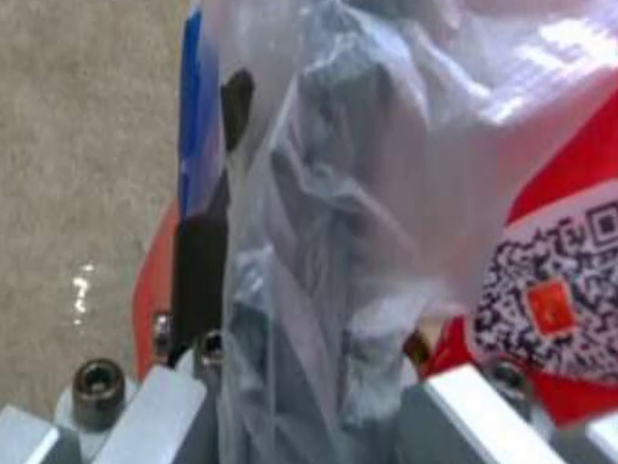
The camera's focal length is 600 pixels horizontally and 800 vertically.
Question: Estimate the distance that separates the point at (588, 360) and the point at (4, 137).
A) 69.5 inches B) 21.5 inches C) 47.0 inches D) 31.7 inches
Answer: B

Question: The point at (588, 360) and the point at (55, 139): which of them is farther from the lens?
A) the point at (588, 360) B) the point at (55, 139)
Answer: B

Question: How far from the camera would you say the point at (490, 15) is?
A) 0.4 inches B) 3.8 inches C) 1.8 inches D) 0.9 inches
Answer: B

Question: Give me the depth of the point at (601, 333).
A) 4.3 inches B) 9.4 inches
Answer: A

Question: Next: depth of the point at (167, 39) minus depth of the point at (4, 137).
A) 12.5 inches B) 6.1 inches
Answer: B

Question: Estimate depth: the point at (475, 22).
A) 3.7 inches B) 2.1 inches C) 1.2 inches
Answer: A

